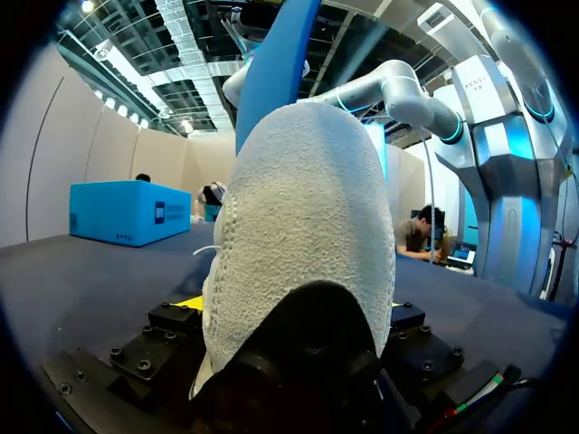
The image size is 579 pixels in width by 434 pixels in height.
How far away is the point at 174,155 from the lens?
2.221m

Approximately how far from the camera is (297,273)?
2.40 inches

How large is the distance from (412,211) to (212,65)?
509.0 centimetres

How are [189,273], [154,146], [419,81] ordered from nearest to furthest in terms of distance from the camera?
[189,273] < [419,81] < [154,146]

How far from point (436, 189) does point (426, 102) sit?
3.113 m

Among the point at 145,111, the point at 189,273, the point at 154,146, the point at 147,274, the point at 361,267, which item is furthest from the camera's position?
the point at 145,111

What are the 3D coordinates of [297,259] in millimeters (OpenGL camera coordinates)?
(3, -13, -62)

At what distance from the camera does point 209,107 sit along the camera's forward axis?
15.112 ft

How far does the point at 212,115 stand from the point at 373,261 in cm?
625.0

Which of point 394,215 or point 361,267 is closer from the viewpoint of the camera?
point 361,267

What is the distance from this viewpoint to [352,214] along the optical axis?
0.067 meters

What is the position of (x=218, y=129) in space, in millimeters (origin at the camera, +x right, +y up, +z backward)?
(-2253, 2965, -5398)

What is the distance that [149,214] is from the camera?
0.356 metres

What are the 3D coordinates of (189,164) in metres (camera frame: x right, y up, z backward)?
(-1.389, 0.807, -2.359)

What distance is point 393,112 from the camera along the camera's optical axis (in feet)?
1.269

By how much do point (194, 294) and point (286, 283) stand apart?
164 mm

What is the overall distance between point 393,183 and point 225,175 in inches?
87.15

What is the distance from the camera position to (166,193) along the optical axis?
44.1 cm

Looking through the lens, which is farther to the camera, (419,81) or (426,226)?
(426,226)

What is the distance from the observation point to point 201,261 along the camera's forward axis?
29.7 cm

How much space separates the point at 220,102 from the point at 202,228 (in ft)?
17.908

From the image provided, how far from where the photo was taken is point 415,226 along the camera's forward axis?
4.882 ft
